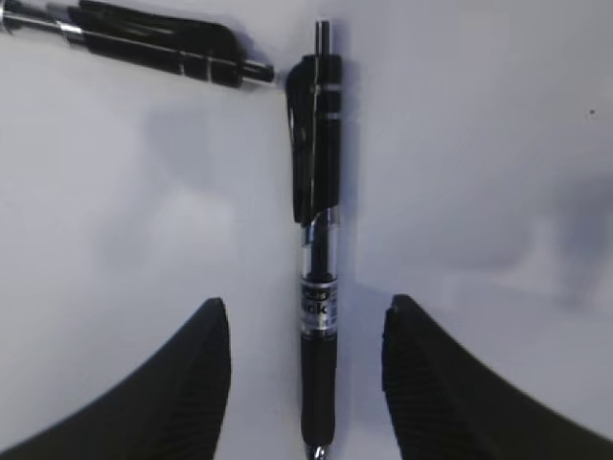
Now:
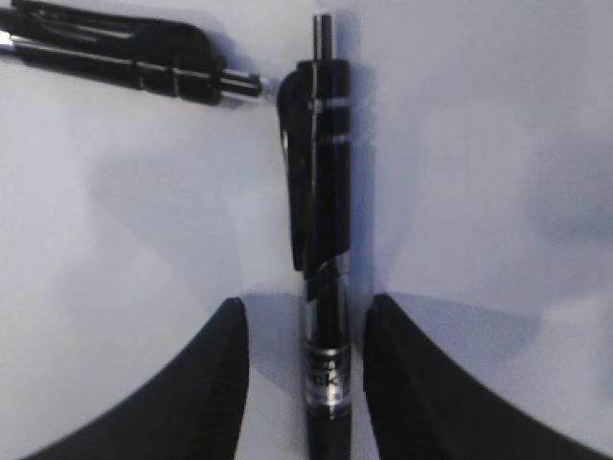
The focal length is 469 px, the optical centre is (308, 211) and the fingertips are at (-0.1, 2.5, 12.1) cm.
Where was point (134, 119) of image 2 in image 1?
[170, 98]
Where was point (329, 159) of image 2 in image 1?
[324, 132]
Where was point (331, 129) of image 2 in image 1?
[327, 108]
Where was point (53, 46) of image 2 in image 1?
[116, 36]
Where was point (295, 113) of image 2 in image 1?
[300, 95]
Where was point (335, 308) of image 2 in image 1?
[326, 250]
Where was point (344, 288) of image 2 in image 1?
[333, 235]
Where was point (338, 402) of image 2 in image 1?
[327, 327]
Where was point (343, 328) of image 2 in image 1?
[332, 267]
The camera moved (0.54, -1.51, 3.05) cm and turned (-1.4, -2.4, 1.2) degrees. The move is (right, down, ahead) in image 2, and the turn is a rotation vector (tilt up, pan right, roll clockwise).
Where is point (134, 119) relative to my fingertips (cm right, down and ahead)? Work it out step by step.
Same point in image 1: (170, 98)
Lens distortion: small
Corrected for the turn = (170, 98) rotated by (1.4, 2.4, -1.2) degrees = (188, 90)
Disparity in x = 188 - 134 = 54 px
Pixels from centre = 188 - 308 = -120 px
Depth = (focal length * move right - pixels from centre * move ahead) / disparity = (469 * 0.54 - (-120) * 3.05) / 54 = (253.26 - (-366)) / 54 = 619.26 / 54 = 11.5 cm
Right of the camera = (x - centre x) * depth / focal length = (134 - 308) * 11.5 / 469 = -4.3 cm
Down from the camera = (y - centre y) * depth / focal length = (119 - 211) * 11.5 / 469 = -2.3 cm
From the fingertips = (right, down, depth) - fingertips = (-4.3, -2.3, 11.5) - (-0.1, 2.5, 12.1) = (-4.2, -4.8, -0.6) cm
Between the fingers? no
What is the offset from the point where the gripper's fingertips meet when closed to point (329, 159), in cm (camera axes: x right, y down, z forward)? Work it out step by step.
Same point in image 1: (324, 132)
Lens distortion: small
Corrected for the turn = (324, 132) rotated by (1.4, 2.4, -1.2) degrees = (342, 119)
Disparity in y = 119 - 159 = -40 px
Pixels from centre = 119 - 211 = -92 px
Depth = (focal length * move down - pixels from centre * move ahead) / disparity = (469 * (-1.51) - (-92) * 3.05) / (-40) = (-708.19 - (-280.6)) / (-40) = -427.59 / (-40) = 10.7 cm
Right of the camera = (x - centre x) * depth / focal length = (329 - 308) * 10.7 / 469 = 0.5 cm
Down from the camera = (y - centre y) * depth / focal length = (159 - 211) * 10.7 / 469 = -1.2 cm
From the fingertips = (right, down, depth) - fingertips = (0.5, -1.2, 10.7) - (-0.1, 2.5, 12.1) = (0.6, -3.7, -1.4) cm
Between the fingers? no
